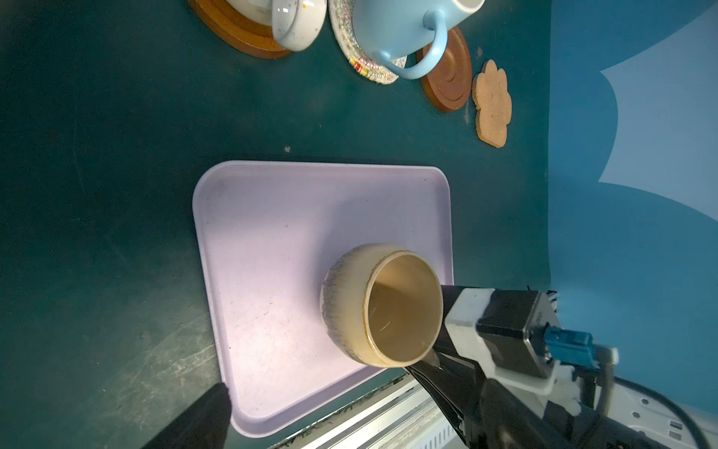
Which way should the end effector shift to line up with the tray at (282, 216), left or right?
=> For the tray at (282, 216), it's left.
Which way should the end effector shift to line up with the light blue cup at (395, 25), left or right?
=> For the light blue cup at (395, 25), it's right.
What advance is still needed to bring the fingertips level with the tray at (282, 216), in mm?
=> I'd say 156 mm.
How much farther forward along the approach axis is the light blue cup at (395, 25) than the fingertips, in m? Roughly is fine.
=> Looks like 0.22 m.
